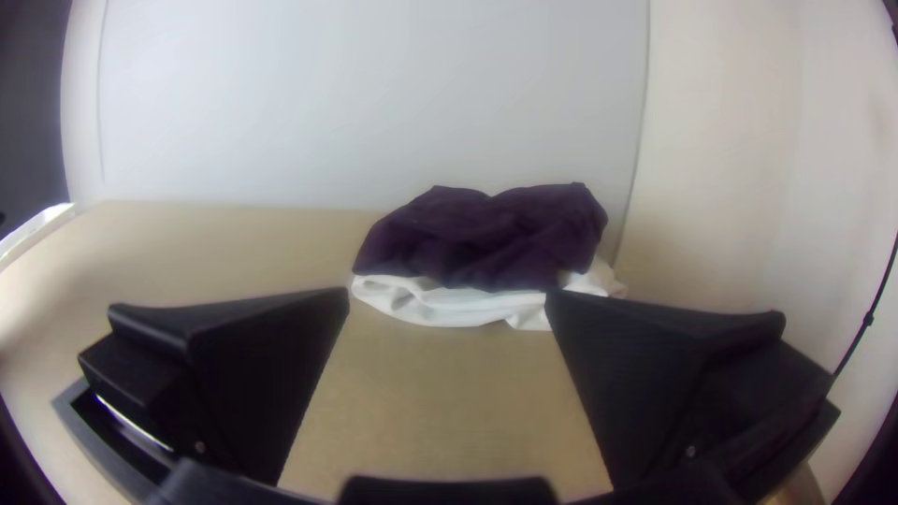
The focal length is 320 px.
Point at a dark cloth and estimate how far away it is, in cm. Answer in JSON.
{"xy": [471, 238], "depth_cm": 30.7}
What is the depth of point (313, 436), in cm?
16.4
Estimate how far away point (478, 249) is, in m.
0.305
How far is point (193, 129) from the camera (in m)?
0.651
